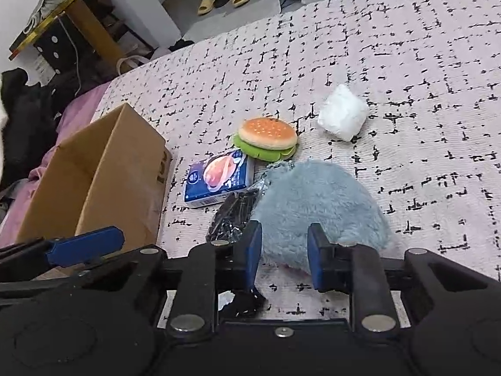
Query: If the two objects were slid sideways until they lined up along the camera's line of sight, which would be blocked from view, the grey-blue plush or the white soft block at (343, 114)?
Result: the white soft block
Query: Sorting objects by depth in ascending order, with depth measured from the camera, which comes first, the grey-blue plush or the white soft block at (343, 114)?
Result: the grey-blue plush
Query: Reading the photo row by row from the bottom, which of the white soft block at (343, 114) or the grey-blue plush would you reach first?
Result: the grey-blue plush
